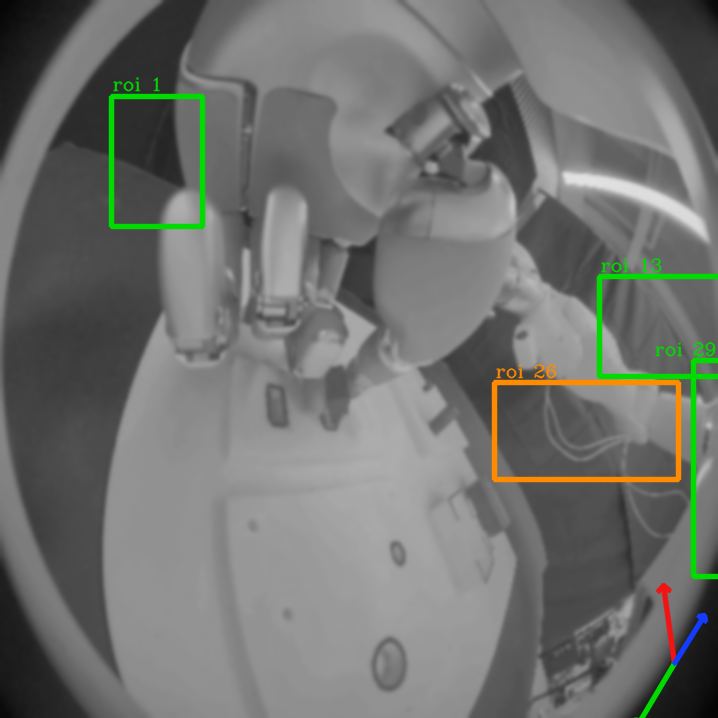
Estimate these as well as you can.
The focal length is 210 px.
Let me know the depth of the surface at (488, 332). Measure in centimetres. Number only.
105.0
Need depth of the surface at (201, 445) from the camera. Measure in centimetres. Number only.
7.4
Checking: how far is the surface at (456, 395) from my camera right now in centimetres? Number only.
54.1
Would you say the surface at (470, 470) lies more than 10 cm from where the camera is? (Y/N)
Y
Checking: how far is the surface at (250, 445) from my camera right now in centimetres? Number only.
8.5
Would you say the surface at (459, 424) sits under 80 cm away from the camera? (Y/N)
Y
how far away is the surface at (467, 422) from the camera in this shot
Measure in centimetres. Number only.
45.0
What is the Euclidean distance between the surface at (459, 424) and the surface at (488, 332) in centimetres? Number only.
89.4
